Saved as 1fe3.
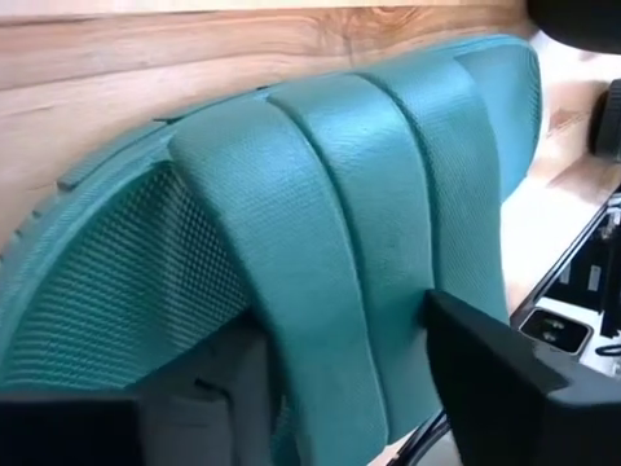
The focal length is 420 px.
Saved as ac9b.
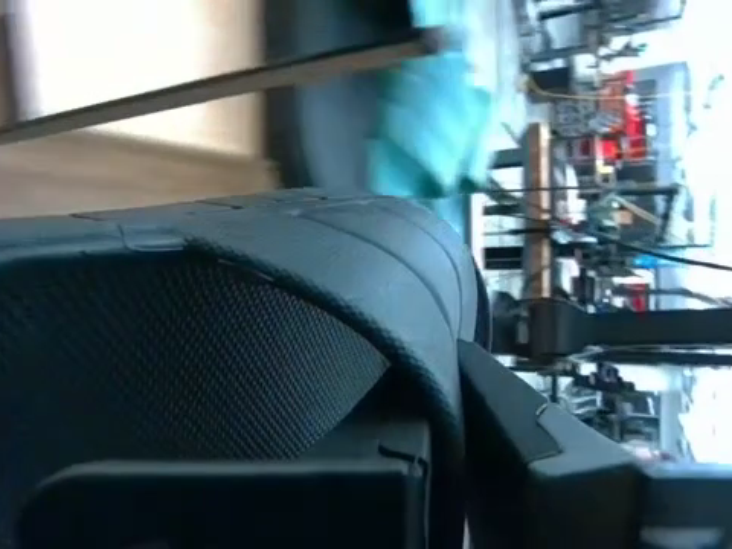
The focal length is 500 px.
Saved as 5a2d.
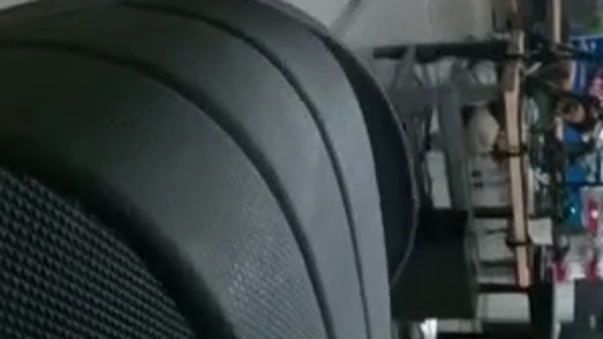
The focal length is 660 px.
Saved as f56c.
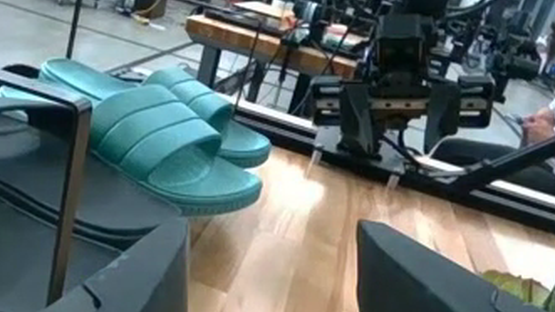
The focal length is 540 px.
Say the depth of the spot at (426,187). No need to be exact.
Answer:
77cm
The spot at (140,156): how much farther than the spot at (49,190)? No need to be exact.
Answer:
7cm
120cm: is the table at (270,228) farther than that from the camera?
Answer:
nope
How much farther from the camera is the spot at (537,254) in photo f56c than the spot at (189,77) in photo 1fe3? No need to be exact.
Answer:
56cm
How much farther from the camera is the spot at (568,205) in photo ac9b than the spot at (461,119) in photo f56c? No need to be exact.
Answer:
140cm
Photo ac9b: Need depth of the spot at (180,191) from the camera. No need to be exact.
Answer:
27cm
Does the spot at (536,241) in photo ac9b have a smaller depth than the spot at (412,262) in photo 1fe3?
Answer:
nope
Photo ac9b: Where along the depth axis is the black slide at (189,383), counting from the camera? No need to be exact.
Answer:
9cm
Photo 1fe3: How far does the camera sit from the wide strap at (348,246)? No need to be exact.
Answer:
9cm
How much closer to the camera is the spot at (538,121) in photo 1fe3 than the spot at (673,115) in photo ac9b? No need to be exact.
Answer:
434cm
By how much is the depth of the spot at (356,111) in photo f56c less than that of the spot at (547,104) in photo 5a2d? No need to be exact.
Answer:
319cm
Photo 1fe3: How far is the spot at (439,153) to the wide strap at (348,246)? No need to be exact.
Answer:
3cm
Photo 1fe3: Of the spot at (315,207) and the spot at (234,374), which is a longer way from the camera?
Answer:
the spot at (315,207)
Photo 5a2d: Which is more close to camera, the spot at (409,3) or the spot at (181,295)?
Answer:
the spot at (181,295)
